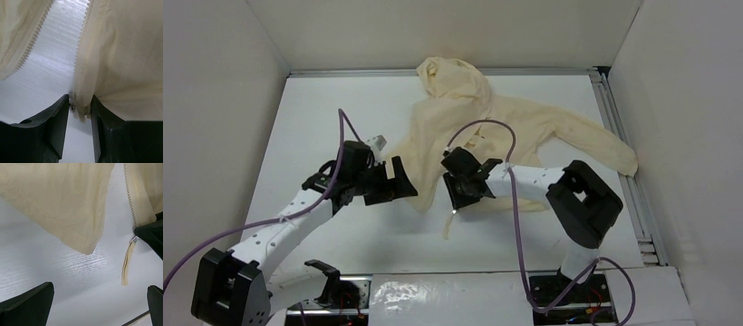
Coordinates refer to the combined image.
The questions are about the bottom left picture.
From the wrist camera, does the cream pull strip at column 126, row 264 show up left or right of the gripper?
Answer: right
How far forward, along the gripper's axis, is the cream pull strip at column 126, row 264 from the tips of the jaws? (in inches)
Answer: 4.5
